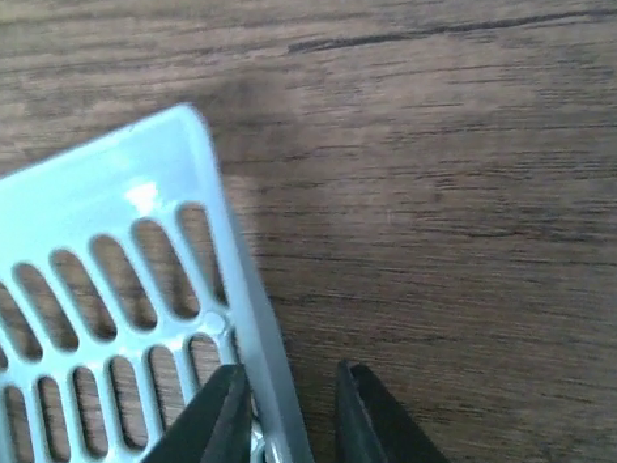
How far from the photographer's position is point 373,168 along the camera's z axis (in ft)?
0.334

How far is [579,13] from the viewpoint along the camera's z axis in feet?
0.301

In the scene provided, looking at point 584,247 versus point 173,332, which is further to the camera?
point 173,332

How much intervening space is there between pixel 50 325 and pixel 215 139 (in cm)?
6.1

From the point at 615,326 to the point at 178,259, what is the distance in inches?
3.32

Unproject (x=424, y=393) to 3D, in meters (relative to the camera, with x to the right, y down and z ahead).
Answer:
(0.022, 0.030, 0.098)

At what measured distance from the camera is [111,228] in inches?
4.43

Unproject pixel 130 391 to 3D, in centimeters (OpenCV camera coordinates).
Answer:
(-4.1, 3.6, 11.5)

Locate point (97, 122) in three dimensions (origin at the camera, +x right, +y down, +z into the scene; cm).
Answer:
(-5.2, -2.7, 12.1)

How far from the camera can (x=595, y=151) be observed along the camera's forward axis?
0.091 metres

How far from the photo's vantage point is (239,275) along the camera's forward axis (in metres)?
0.095

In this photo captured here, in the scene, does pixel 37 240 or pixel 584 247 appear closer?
pixel 584 247

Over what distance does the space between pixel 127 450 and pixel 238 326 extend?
0.046 metres

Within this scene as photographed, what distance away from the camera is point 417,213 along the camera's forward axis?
9.9 cm

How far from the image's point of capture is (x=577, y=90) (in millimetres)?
92

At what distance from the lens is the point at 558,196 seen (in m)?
0.092

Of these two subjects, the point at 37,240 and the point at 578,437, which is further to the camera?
the point at 37,240

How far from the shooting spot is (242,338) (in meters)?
0.094

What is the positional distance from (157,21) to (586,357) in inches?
4.45

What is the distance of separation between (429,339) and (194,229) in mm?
53

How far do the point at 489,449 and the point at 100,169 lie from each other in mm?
92
